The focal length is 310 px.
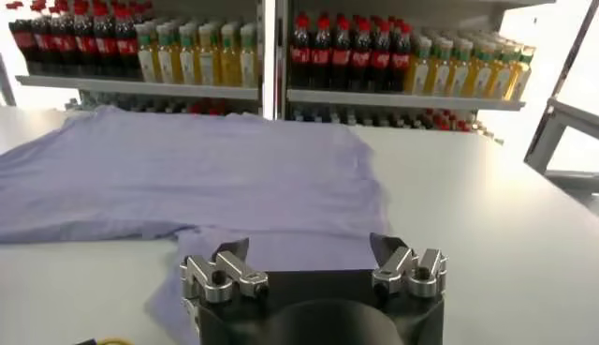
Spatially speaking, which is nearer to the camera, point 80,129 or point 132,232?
point 132,232

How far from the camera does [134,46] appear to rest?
3.544ft

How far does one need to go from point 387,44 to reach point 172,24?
750 mm

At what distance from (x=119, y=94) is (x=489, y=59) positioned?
5.049ft

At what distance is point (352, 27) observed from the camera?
3.531ft

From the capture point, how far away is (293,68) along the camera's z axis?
1.082 metres

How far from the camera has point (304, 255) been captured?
0.298 m

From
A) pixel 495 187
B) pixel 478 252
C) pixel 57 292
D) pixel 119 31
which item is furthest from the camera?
pixel 119 31

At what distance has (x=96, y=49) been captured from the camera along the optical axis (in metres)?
1.086

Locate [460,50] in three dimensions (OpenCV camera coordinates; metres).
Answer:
(0.547, -0.427, 1.052)

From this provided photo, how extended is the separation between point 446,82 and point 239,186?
1.018 m

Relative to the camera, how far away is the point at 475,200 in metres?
0.375

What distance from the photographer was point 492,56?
1.074m

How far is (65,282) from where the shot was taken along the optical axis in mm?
263

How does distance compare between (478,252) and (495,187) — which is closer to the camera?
(478,252)

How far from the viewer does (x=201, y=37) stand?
1063 millimetres

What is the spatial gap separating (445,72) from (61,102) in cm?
202.0

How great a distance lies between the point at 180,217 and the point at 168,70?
0.955 m

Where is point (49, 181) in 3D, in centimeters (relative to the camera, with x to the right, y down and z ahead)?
(-32.9, 1.0, 39.4)

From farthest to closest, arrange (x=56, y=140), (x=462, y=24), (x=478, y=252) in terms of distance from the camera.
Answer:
1. (x=462, y=24)
2. (x=56, y=140)
3. (x=478, y=252)

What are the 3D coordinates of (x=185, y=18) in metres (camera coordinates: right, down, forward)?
(-0.441, -0.585, 1.147)

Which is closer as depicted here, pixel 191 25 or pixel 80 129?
pixel 80 129

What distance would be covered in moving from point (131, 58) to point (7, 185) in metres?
0.874
